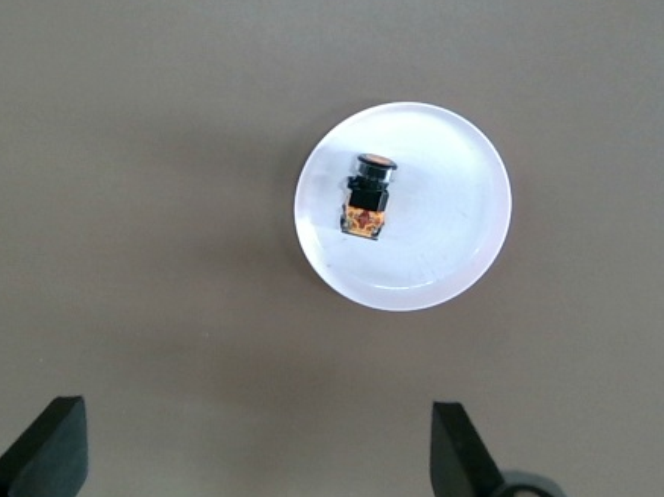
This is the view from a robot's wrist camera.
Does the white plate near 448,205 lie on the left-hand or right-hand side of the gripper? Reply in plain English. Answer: Right, that's it.
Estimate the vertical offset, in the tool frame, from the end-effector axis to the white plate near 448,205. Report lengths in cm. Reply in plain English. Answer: A correction of 1.5 cm up.
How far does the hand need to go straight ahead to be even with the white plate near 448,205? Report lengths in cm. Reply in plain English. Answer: 35.4 cm.
